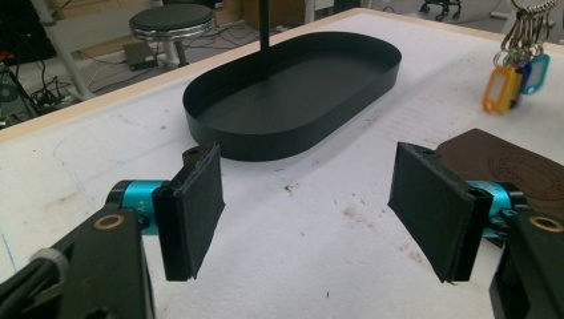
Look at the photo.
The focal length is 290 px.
The estimated depth of the spot at (482, 21) from the camera is 2.40 metres.
The estimated depth of the spot at (508, 168) from the camera is 0.21 metres.
The estimated depth of the spot at (349, 302) from the camera is 0.16 metres.
The estimated depth of the spot at (112, 51) from the camera is 2.08 metres.
The estimated depth of the spot at (154, 45) from the camera is 2.04 metres.
The estimated depth of the spot at (480, 95) from the camera is 0.34 metres.
